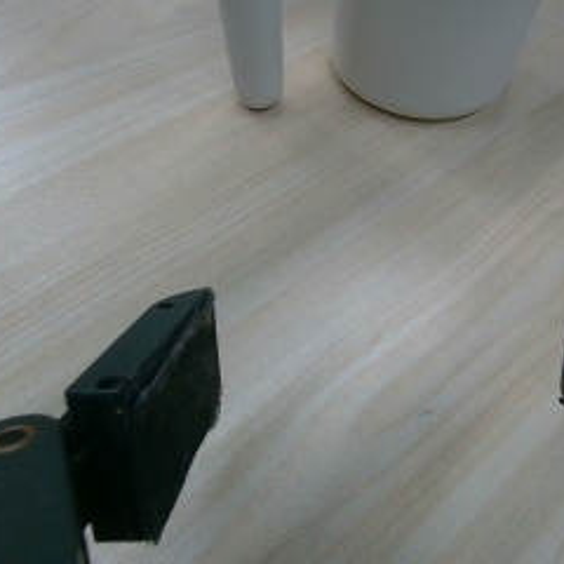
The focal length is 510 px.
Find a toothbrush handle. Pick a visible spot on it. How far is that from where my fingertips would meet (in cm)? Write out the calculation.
Where the fingertips would meet: pixel (396, 316), depth ≈ 11.4 cm
Toothbrush handle: pixel (250, 29), depth ≈ 15.7 cm
Ahead = object depth - fingertip depth = 15.7 - 11.4 = 4.3 cm
Right of the fingertips ≈ -4.1 cm
Down from the fingertips ≈ -8.6 cm
Distance = sqrt(ahead^2 + right^2 + down^2) = sqrt(4.3^2 + (-4.1)^2 + (-8.6)^2) = 10.5 cm
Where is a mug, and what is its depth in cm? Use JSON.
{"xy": [424, 52], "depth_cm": 17.0}
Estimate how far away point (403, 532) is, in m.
0.114
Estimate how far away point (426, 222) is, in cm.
16.4
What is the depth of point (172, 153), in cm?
17.2
